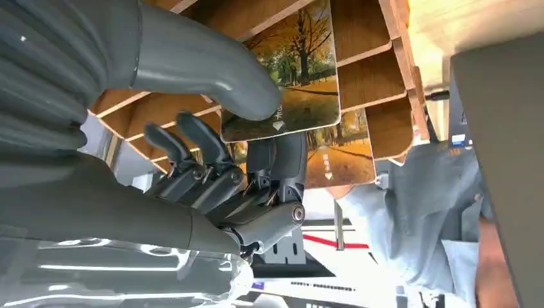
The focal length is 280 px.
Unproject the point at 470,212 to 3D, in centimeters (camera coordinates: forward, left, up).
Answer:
(60.0, -43.3, -12.3)

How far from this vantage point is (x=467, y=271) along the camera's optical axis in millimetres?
566

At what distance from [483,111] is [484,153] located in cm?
4.2

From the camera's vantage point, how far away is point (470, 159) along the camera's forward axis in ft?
2.076

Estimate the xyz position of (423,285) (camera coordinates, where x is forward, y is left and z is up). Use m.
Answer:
(0.608, -0.334, -0.286)

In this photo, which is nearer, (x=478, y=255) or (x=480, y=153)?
(x=480, y=153)

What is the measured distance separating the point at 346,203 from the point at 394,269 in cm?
17.4

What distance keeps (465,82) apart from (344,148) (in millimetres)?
153

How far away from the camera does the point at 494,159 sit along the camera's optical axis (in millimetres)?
190

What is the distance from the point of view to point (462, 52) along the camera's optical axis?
0.266m

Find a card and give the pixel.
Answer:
(301, 71)

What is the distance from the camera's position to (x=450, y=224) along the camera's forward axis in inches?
23.45

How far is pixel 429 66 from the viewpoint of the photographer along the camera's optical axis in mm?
294

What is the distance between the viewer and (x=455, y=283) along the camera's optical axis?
1.920ft

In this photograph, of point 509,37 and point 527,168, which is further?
point 509,37

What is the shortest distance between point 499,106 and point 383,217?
0.435 metres

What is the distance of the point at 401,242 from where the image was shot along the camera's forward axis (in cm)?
59.5

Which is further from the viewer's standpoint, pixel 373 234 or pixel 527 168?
pixel 373 234
